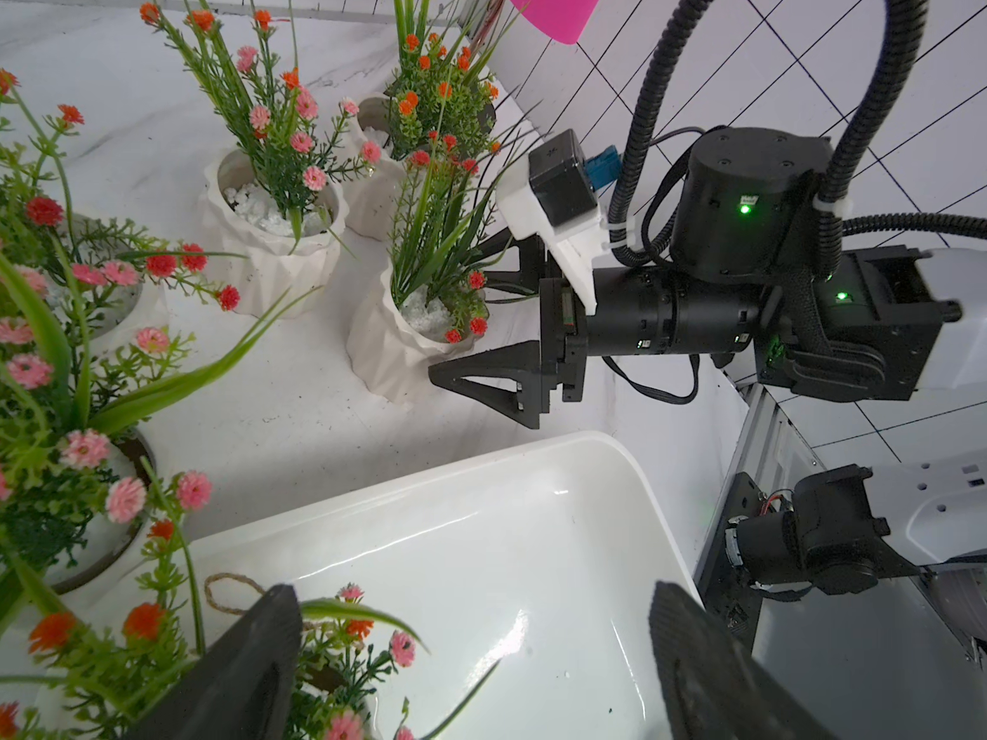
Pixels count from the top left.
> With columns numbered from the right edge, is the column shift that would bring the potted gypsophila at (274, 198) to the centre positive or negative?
Negative
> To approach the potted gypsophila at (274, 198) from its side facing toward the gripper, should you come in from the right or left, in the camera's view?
Right
